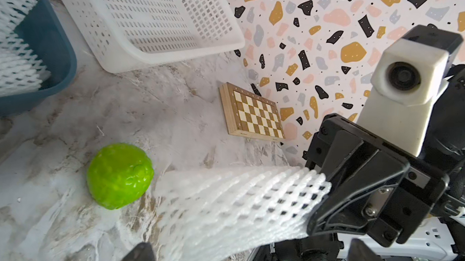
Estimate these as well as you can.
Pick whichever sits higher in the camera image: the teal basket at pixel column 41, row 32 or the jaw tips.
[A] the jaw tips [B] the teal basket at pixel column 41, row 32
B
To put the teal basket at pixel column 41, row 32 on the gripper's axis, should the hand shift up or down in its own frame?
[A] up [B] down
A
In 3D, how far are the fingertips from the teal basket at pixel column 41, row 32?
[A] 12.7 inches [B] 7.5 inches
A
